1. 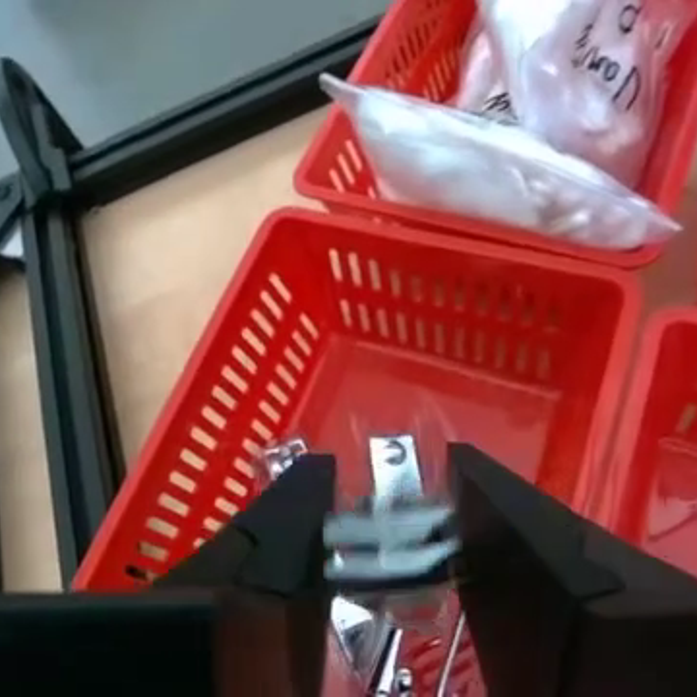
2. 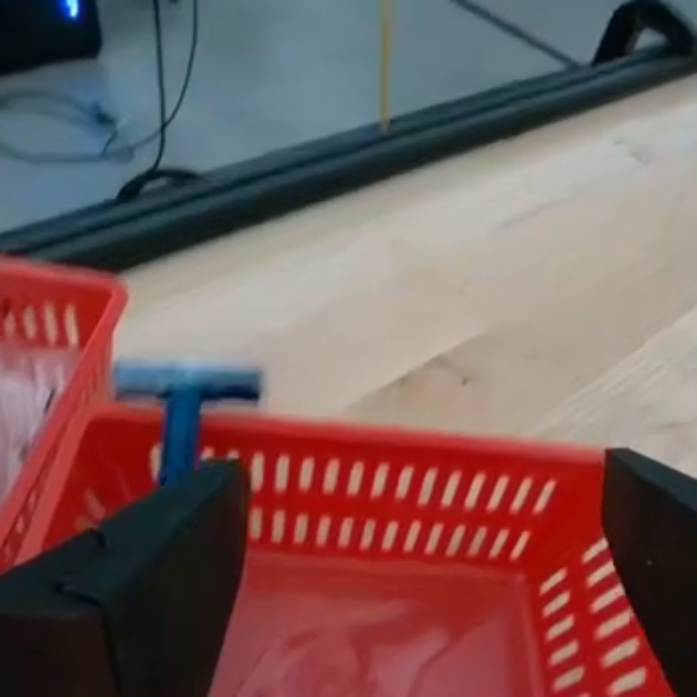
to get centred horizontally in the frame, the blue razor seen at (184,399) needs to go right.
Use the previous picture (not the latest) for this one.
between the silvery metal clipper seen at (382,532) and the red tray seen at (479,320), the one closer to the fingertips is the silvery metal clipper.
